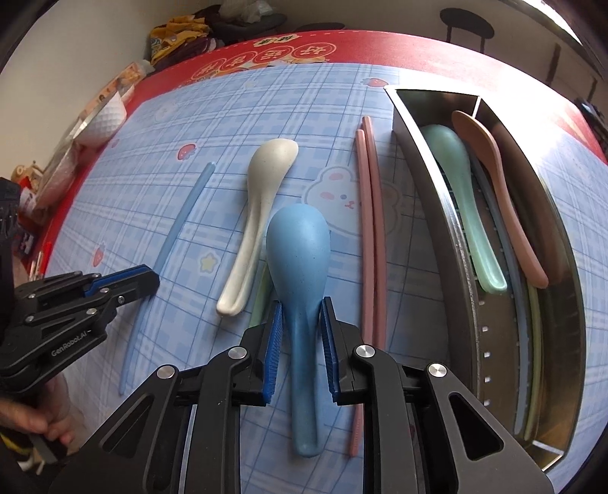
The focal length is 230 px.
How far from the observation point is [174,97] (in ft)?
1.018

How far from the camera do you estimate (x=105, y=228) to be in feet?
0.699

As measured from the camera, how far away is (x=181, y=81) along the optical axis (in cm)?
34.1

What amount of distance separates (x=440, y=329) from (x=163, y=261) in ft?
0.667

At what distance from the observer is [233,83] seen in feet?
0.870

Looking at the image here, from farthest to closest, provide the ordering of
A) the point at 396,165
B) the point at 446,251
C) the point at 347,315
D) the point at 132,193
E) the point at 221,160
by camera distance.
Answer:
the point at 132,193 → the point at 221,160 → the point at 396,165 → the point at 347,315 → the point at 446,251

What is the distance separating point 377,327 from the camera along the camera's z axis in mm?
115

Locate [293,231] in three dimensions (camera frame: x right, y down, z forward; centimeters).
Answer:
(-0.3, -1.1, 12.0)

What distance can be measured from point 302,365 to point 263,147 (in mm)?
153

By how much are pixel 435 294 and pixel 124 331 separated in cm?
23.9

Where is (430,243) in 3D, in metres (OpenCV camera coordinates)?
(0.081, -0.006, 0.130)

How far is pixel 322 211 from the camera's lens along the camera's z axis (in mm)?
154

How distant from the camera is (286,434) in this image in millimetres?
106

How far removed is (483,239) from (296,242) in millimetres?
116

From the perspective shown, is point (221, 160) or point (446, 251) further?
point (221, 160)

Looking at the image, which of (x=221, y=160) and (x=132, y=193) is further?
(x=132, y=193)

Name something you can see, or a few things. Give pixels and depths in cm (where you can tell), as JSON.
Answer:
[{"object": "cream spoon", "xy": [262, 190], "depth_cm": 15.5}, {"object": "mint spoon", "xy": [460, 190], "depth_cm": 12.7}, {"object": "blue spoon", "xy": [298, 243], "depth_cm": 11.8}, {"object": "brown spoon", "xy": [512, 218]}, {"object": "metal tray", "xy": [429, 182]}]

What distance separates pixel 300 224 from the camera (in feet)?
0.402
